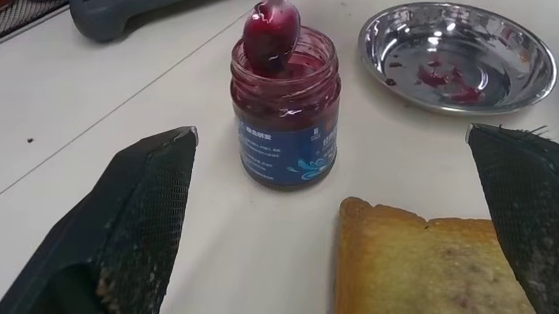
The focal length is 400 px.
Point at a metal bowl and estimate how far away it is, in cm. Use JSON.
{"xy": [455, 58], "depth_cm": 31.9}
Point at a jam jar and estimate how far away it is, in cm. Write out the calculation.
Location: (286, 111)
Endpoints: (237, 116), (338, 102)
Size in pixels = √((338 − 237)² + (116 − 102)²) = 102 px
Real size ≈ 5.2 cm
Depth = focal length × real size / size in pixels = 400 × 5.2 / 102 = 20.4 cm
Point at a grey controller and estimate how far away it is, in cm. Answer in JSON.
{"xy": [104, 1], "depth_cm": 34.0}
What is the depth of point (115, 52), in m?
0.340
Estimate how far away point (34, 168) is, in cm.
24.5
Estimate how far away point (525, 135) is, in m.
0.081
